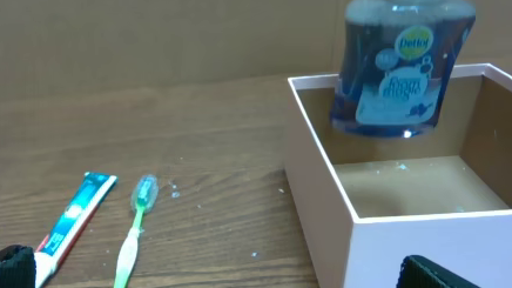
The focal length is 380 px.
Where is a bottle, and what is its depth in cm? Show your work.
Position in the image: (409, 21)
Edge pixels: (347, 26), (463, 43)
Span in the image = √((463 - 347)² + (43 - 26)²) = 117 px
True span ≈ 7.4 cm
Distance = focal length · true span / span in the image = 380 · 7.4 / 117 = 24.0 cm
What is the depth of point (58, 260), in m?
0.300
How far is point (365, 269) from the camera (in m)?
0.209
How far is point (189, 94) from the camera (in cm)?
57.8
